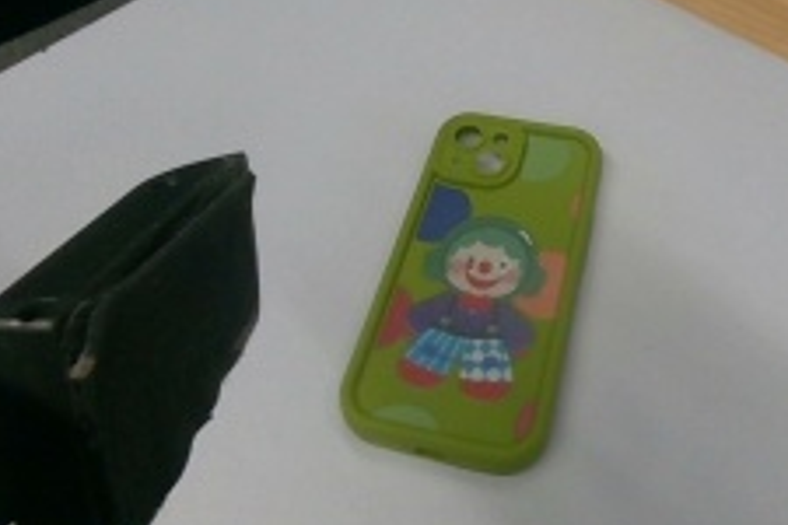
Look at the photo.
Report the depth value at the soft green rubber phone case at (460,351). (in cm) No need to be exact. 28
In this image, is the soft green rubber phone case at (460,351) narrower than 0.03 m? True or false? False
